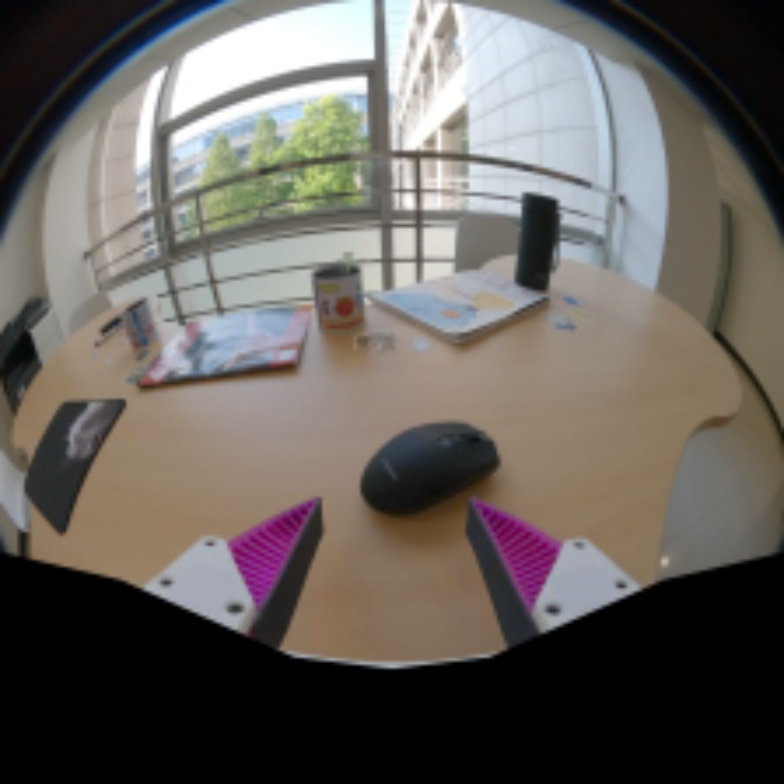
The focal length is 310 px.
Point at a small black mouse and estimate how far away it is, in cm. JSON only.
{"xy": [421, 467], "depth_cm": 20.8}
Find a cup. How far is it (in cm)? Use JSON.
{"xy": [337, 295], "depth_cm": 39.6}
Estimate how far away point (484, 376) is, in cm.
34.3
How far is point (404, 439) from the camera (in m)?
0.226
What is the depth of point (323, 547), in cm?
19.2
